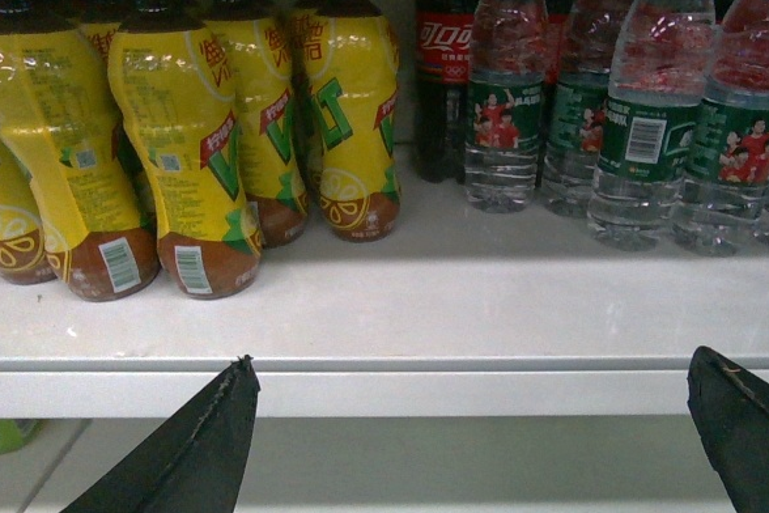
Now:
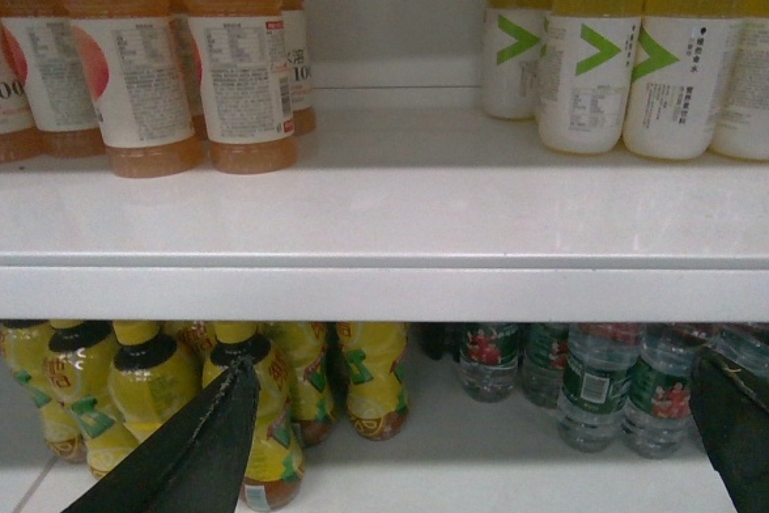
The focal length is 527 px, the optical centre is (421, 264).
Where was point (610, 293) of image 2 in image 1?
out of view
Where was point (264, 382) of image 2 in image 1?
[192, 61]
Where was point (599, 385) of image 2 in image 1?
[652, 133]
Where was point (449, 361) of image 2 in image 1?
[451, 183]
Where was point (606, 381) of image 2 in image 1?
[661, 125]
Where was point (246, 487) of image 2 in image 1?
[176, 249]
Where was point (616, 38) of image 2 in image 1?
out of view
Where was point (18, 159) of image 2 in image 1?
out of view
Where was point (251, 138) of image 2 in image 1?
out of view
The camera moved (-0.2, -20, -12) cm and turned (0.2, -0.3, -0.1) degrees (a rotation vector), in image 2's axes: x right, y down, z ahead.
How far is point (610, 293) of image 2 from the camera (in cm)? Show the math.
Match in image 1: out of view, so can't triangulate
Estimated depth ≈ 26.9 cm
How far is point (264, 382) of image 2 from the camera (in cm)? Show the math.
Match in image 1: (192, 61)
Lens distortion: small
Without the rotation = (192, 61) rotated by (-0.2, 0.3, 0.1) degrees = (196, 63)
Disparity in y = 63 − 382 = -319 px
Pixels from centre = 63 − 264 = -201 px
Depth = (focal length × move down − pixels from centre × move ahead) / disparity = (527 × (-20) − (-201) × (-12)) / (-319) = (-10540 − 2412) / (-319) = -12952 / (-319) = 40.6 cm
